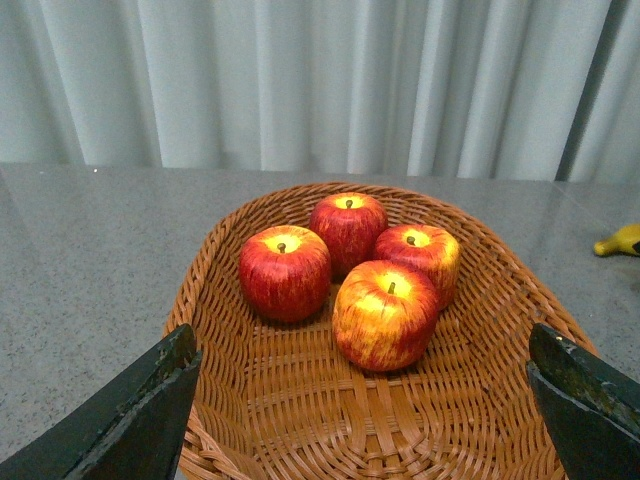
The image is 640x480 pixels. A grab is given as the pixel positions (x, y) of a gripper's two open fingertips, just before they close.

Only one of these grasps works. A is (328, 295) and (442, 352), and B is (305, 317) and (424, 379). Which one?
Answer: A

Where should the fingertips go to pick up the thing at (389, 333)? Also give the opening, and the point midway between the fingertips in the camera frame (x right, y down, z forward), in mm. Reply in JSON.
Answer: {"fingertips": [[329, 300], [445, 334]], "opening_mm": 81, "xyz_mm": [44, 48, 269]}

